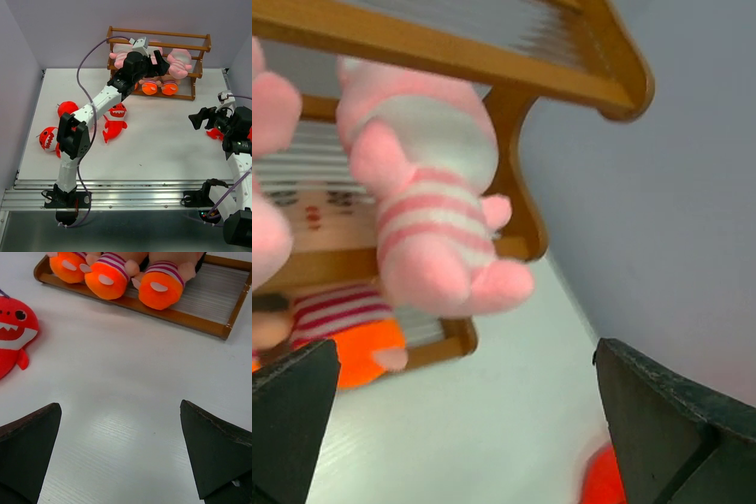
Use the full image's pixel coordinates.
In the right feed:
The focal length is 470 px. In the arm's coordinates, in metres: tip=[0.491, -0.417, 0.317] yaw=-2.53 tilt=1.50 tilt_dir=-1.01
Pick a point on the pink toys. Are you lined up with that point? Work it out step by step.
Pink toys: at (420, 181)
Where the gripper would land if lowered vertically: (269, 497)
Offset right in the picture ≈ 0.003 m
Offset up in the picture ≈ 0.131 m
Picture right, in the arm's axes = (cos(yaw), sin(yaw)) = (cos(-2.53), sin(-2.53)) = (-0.819, -0.574)
Picture up, in the arm's axes = (-sin(yaw), cos(yaw)) = (0.574, -0.819)
Move = offset right · picture right + offset up · picture up = 0.003 · (-0.819, -0.574) + 0.131 · (0.574, -0.819) = (0.073, -0.109) m
New position = tip + move = (0.491, -0.417) + (0.073, -0.109) = (0.564, -0.526) m
Distance to move = √(0.073² + (-0.109)²) = 0.131 m
Lined up (within 0.02 m)? 0.131 ≥ 0.02, so no
